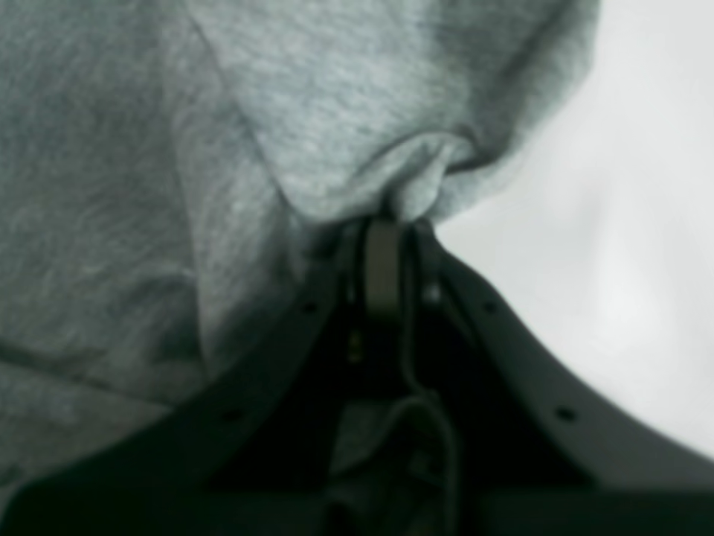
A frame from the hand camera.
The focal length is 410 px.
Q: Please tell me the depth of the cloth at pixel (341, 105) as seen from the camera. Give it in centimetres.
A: 11.1 cm
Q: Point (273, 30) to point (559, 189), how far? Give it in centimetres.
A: 9.4 cm
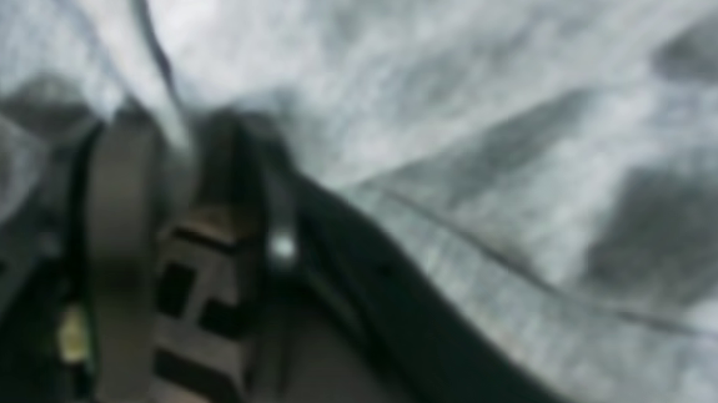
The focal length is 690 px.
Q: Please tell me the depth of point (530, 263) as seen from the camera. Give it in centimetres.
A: 12.1 cm
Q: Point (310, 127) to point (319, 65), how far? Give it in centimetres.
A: 1.0 cm
